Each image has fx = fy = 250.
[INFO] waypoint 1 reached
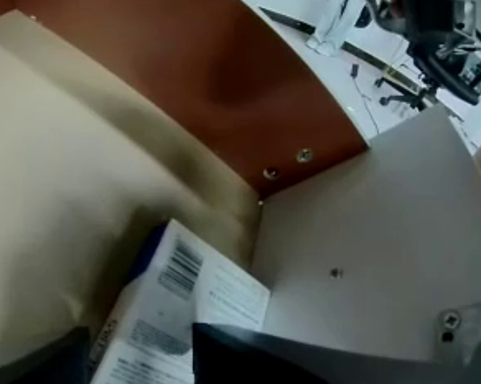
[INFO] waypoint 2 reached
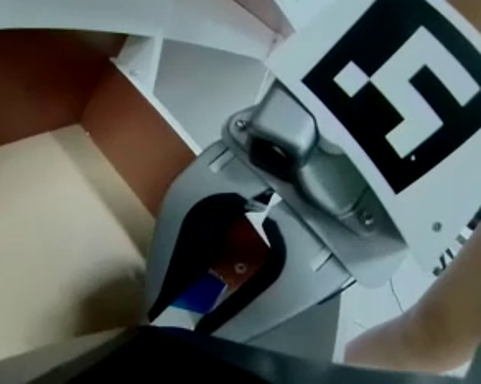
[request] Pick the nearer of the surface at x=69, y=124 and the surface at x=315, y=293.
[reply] the surface at x=315, y=293
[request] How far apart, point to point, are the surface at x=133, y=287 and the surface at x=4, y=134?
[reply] around 203mm
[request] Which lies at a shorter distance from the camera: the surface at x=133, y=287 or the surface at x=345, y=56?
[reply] the surface at x=345, y=56
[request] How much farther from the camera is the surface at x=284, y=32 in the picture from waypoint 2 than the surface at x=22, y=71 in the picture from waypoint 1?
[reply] 480mm
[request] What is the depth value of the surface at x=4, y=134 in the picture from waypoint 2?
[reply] around 161mm
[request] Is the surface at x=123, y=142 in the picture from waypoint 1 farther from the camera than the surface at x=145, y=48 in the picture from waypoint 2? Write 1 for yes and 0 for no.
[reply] 0
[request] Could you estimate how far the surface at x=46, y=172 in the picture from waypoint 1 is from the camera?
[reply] around 106mm
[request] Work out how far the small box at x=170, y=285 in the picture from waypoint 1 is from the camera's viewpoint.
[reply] around 111mm
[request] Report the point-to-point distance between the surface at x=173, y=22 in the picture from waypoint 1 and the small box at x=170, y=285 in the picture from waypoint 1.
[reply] around 154mm
